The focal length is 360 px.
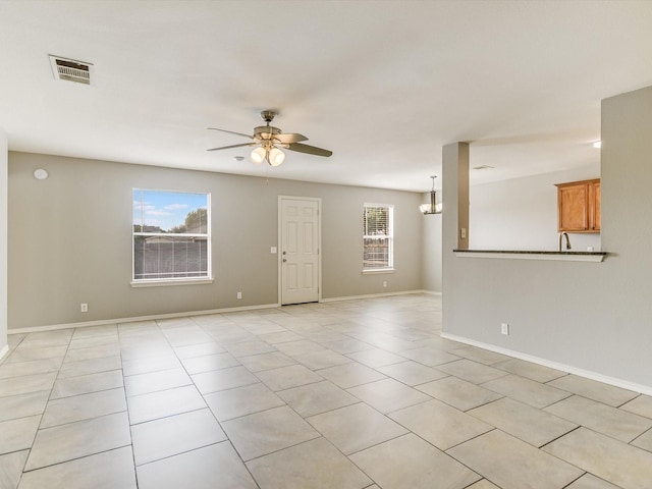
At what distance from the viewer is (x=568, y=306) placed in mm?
3412

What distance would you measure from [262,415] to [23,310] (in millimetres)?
4458

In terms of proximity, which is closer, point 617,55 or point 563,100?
point 617,55

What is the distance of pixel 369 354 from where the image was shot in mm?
4055

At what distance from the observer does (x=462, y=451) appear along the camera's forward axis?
2127 millimetres

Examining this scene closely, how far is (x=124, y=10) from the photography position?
194 cm

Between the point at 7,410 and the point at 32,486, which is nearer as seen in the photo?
the point at 32,486

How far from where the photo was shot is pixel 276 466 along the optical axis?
202 cm

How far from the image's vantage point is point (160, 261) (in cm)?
602

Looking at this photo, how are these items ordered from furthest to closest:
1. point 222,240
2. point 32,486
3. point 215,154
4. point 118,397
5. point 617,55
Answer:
point 222,240 > point 215,154 > point 118,397 > point 617,55 > point 32,486

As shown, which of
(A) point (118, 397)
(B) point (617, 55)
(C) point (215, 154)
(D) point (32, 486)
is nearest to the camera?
(D) point (32, 486)

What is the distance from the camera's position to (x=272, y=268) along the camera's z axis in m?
7.02

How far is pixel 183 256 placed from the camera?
6.23m

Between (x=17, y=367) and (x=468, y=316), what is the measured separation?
4.91 meters

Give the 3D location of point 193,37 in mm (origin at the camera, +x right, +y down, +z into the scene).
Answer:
(-807, -1258, 2195)

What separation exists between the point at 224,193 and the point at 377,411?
4.93m

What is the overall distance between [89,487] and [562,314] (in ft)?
12.7

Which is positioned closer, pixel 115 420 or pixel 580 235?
pixel 115 420

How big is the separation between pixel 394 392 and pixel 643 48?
2960 millimetres

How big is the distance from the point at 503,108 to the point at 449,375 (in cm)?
254

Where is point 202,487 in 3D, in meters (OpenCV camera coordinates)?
(-0.63, 1.23, 1.84)

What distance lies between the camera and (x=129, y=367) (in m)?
3.64

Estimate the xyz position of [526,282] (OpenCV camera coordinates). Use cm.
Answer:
(210, 40, 379)
